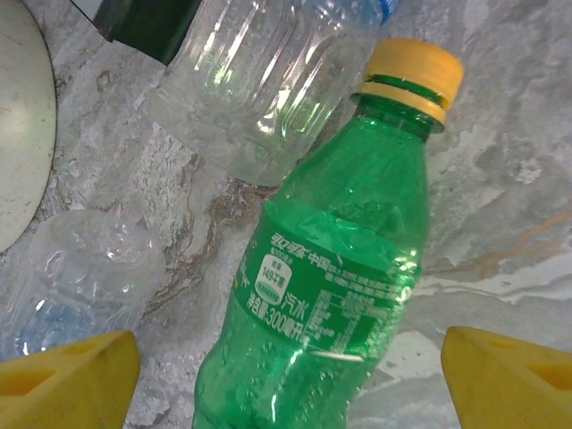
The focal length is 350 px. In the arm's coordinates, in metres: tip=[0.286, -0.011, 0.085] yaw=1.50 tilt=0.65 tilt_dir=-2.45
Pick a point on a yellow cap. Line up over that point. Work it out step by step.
Yellow cap: at (416, 71)
Going straight down, the gripper lands at: (304, 337)
Gap right in the picture ≈ 0.030 m
Gap up in the picture ≈ 0.076 m
Picture right, in the arm's axes = (cos(yaw), sin(yaw)) = (cos(1.50), sin(1.50)) = (0.071, 0.997)
Picture up, in the arm's axes = (-sin(yaw), cos(yaw)) = (-0.997, 0.071)
Move = gap right * picture right + gap up * picture up = 0.030 * (0.071, 0.997) + 0.076 * (-0.997, 0.071) = (-0.074, 0.035) m
Goal = tip + move = (0.286, -0.011) + (-0.074, 0.035) = (0.212, 0.024) m
Distance to move = sqrt((-0.074)^2 + 0.035^2) = 0.082 m
Lined up before moving (within 0.02 m)? 0.082 >= 0.02, so no
